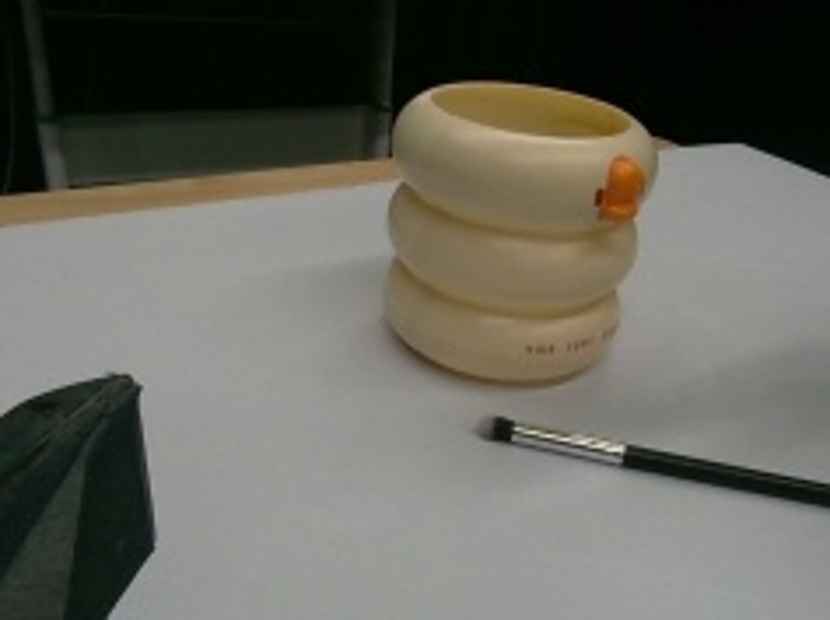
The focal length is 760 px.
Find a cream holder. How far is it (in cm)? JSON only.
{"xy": [513, 239], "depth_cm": 27.4}
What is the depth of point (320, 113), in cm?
183.9
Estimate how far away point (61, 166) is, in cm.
156.6
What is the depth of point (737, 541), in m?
0.247
